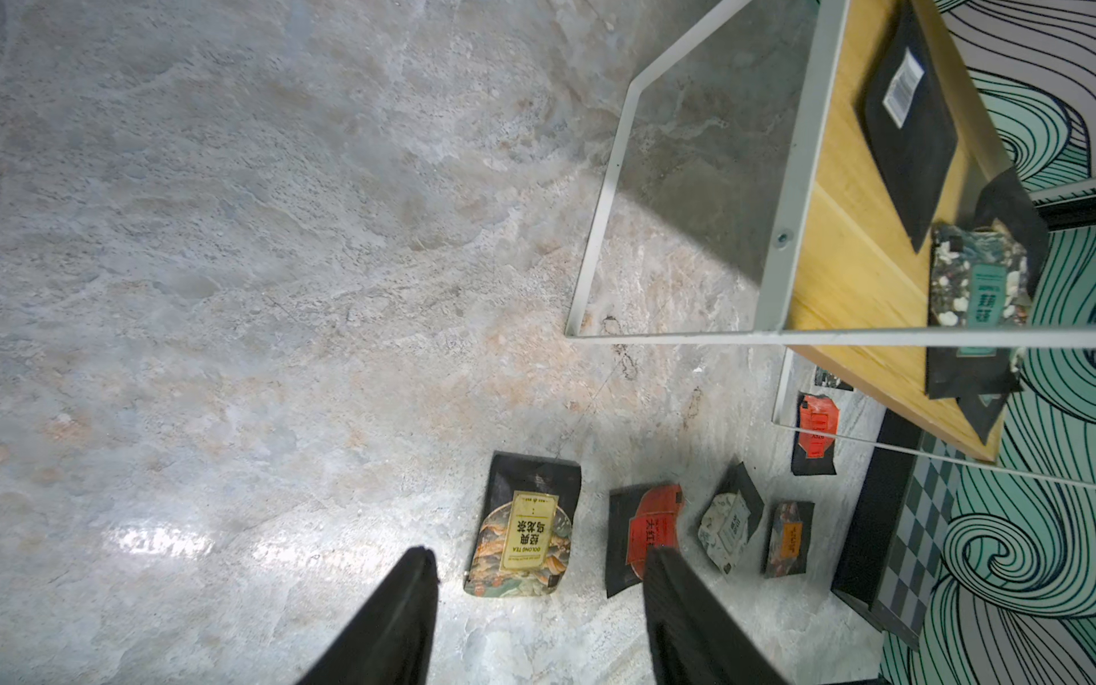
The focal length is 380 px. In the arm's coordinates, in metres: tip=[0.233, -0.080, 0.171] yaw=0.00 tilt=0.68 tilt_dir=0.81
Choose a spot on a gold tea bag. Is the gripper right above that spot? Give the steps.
Gold tea bag: pixel (524, 529)
Where the gripper would land: (413, 436)
Gap right in the picture ≈ 0.076 m
Gap up in the picture ≈ -0.070 m
Picture right, in the arm's axes = (cos(yaw), sin(yaw)) = (cos(0.00), sin(0.00)) = (1.000, 0.000)
Picture up, in the arm's axes = (-sin(yaw), cos(yaw)) = (0.000, 1.000)
Move = gap right * picture right + gap up * picture up = 0.076 * (1.000, 0.000) + (-0.070) * (0.000, 1.000) = (0.076, -0.070) m
Target = tip + move = (0.233, -0.080) + (0.076, -0.070) = (0.309, -0.150) m
Distance to move = sqrt(0.076^2 + (-0.070)^2) = 0.103 m
Lined up (within 0.02 m)? 0.103 >= 0.02, so no
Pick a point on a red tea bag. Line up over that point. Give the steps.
Red tea bag: pixel (651, 517)
Where the gripper would land: (413, 436)
Gap right in the picture ≈ 0.196 m
Gap up in the picture ≈ -0.086 m
Picture right, in the arm's axes = (cos(yaw), sin(yaw)) = (cos(0.00), sin(0.00)) = (1.000, 0.000)
Picture up, in the arm's axes = (-sin(yaw), cos(yaw)) = (0.000, 1.000)
Move = gap right * picture right + gap up * picture up = 0.196 * (1.000, 0.000) + (-0.086) * (0.000, 1.000) = (0.196, -0.086) m
Target = tip + move = (0.233, -0.080) + (0.196, -0.086) = (0.429, -0.166) m
Distance to move = sqrt(0.196^2 + (-0.086)^2) = 0.214 m
Lined up to begin with (within 0.02 m)? 0.214 >= 0.02, so no
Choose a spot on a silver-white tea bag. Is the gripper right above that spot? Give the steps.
Silver-white tea bag: pixel (728, 526)
Where the gripper would land: (413, 436)
Gap right in the picture ≈ 0.294 m
Gap up in the picture ≈ -0.112 m
Picture right, in the arm's axes = (cos(yaw), sin(yaw)) = (cos(0.00), sin(0.00)) = (1.000, 0.000)
Picture up, in the arm's axes = (-sin(yaw), cos(yaw)) = (0.000, 1.000)
Move = gap right * picture right + gap up * picture up = 0.294 * (1.000, 0.000) + (-0.112) * (0.000, 1.000) = (0.294, -0.112) m
Target = tip + move = (0.233, -0.080) + (0.294, -0.112) = (0.527, -0.192) m
Distance to move = sqrt(0.294^2 + (-0.112)^2) = 0.315 m
Lined up (within 0.02 m)? 0.315 >= 0.02, so no
